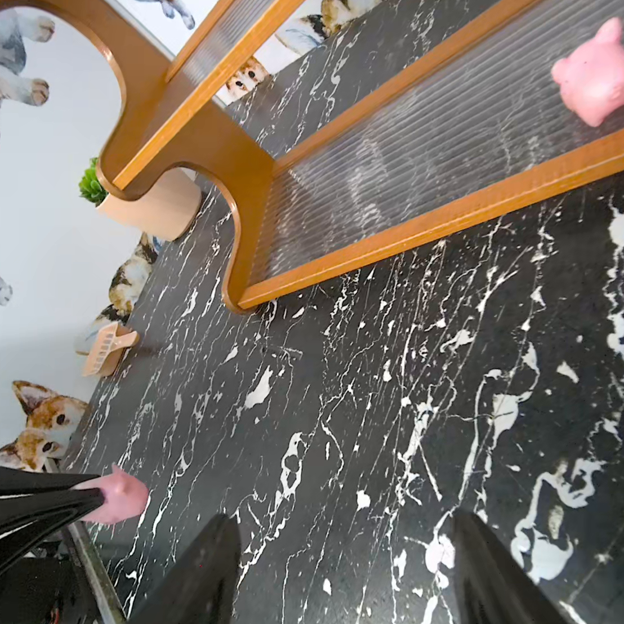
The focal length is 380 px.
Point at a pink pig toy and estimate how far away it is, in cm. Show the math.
Location: (599, 80)
Opposite edges: (581, 45), (621, 105)
Size in the image = √((621 - 581)² + (105 - 45)²) = 72 px
Real size ≈ 3.7 cm
Depth = focal length × real size / size in the image = 380 × 3.7 / 72 = 19.5 cm
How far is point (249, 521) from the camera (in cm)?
28.9
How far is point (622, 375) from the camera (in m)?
0.171
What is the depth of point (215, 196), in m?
0.621
